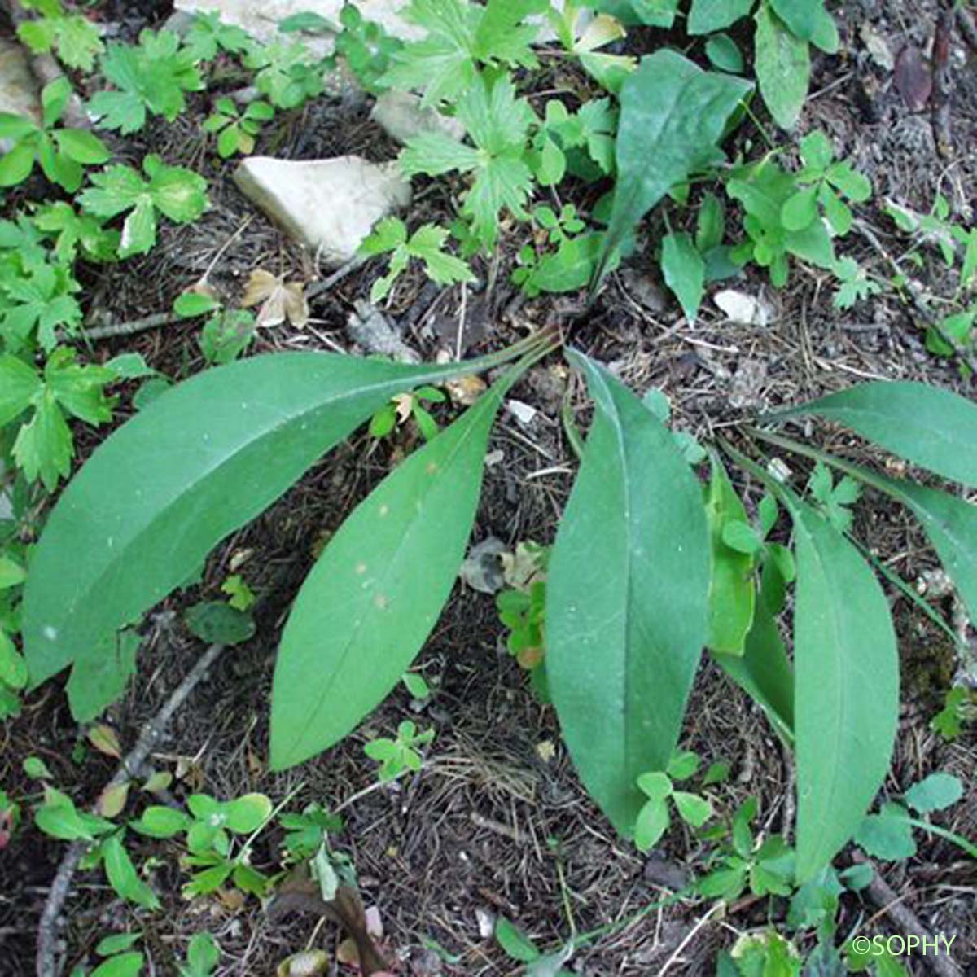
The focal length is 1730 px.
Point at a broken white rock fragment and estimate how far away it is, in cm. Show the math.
Pixel: (324, 199)
Edges: (238, 187), (406, 205)
Apparent size = √((406 − 238)² + (205 − 187)²) = 169 px
Actual size ≈ 7.4 cm
Distance from the camera = focal length × actual size ÷ apparent size = 1730 × 7.4 ÷ 169 = 75.8 cm
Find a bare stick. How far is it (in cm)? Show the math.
Pixel: (129, 326)
Edges: (78, 336), (177, 317)
Apparent size = √((177 − 78)² + (336 − 317)²) = 101 px
Actual size ≈ 4.4 cm
Distance from the camera = focal length × actual size ÷ apparent size = 1730 × 4.4 ÷ 101 = 75.4 cm
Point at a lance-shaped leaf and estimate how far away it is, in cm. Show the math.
Pixel: (624, 599)
Edges: (620, 830), (632, 396)
Apparent size = √((632 − 620)² + (830 − 396)²) = 434 px
Actual size ≈ 15.8 cm
Distance from the camera = focal length × actual size ÷ apparent size = 1730 × 15.8 ÷ 434 = 63.0 cm
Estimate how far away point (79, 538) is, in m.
0.632
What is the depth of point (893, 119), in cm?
83.2
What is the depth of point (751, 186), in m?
0.764
